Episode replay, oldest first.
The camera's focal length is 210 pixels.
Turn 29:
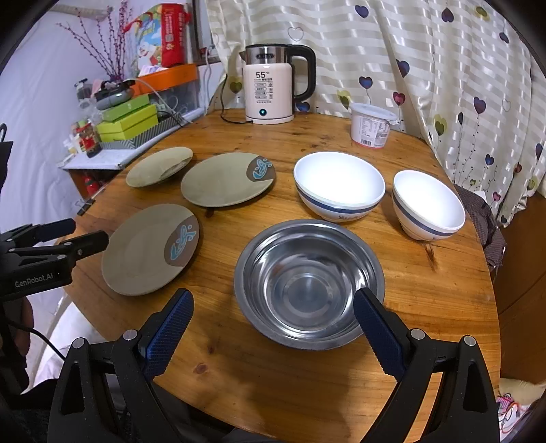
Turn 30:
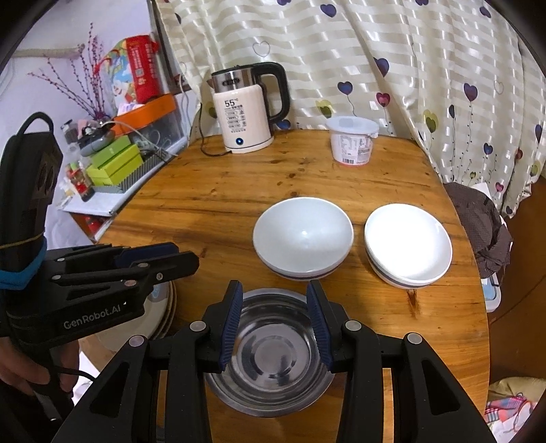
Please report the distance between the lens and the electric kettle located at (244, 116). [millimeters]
466

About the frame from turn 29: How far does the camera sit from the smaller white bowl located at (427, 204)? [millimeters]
238

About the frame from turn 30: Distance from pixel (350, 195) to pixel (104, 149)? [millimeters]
735

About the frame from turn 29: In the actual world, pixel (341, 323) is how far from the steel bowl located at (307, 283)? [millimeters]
54

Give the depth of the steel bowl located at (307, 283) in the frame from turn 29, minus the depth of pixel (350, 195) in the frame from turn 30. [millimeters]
-147

